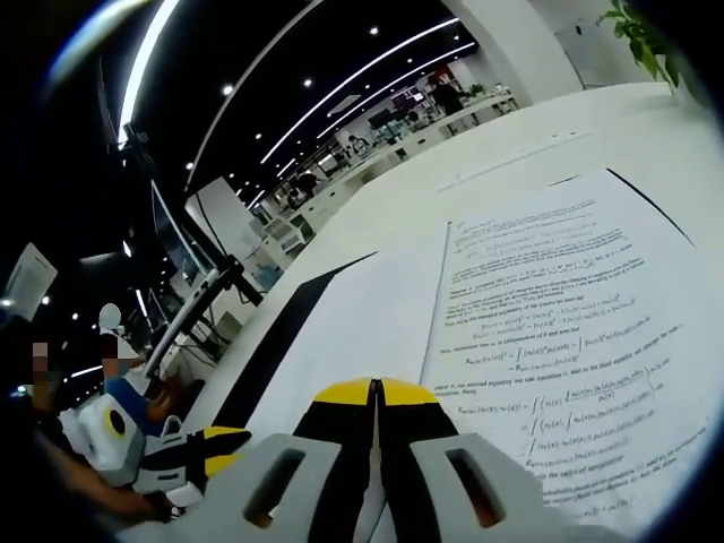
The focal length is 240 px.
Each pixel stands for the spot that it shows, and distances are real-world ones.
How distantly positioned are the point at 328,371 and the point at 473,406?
0.12m

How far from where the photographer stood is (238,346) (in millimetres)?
397

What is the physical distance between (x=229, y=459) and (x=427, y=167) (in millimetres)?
674

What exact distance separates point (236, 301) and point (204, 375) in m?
0.70

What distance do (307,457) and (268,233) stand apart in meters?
3.54

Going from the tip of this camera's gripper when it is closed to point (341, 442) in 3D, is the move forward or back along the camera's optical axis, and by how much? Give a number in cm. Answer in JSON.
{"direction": "back", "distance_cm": 6.5}

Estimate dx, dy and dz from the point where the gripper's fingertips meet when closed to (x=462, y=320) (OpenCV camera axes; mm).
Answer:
(50, -36, 9)

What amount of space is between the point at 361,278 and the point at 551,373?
225mm

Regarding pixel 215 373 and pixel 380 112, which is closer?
pixel 215 373

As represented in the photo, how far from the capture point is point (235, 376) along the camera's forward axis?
30.1 cm

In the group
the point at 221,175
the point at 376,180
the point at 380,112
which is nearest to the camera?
the point at 376,180

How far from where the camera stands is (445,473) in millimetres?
44

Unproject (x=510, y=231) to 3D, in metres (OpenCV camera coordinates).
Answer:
(0.111, -0.037, 0.164)

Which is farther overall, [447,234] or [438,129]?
[438,129]

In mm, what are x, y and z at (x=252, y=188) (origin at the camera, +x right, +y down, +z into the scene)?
(-3052, -2301, 5325)

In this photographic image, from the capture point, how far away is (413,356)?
0.14 m

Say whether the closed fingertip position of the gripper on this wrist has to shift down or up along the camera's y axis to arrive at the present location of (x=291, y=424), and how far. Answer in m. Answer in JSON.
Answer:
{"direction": "down", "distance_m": 0.053}

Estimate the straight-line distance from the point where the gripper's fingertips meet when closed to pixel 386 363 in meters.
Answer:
0.02

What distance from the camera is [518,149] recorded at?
310 millimetres

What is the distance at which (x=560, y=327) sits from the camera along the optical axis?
0.09 m

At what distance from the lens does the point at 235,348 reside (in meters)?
0.40

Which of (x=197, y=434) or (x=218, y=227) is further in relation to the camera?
(x=218, y=227)

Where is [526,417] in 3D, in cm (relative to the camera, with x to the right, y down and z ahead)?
(6.3, 5.7, 6.9)

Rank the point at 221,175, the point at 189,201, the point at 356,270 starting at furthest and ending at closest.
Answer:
the point at 221,175
the point at 189,201
the point at 356,270

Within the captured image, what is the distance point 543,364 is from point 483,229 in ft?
0.46

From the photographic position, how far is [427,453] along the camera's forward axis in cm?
5.3

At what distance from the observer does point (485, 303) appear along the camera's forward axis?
0.13 metres
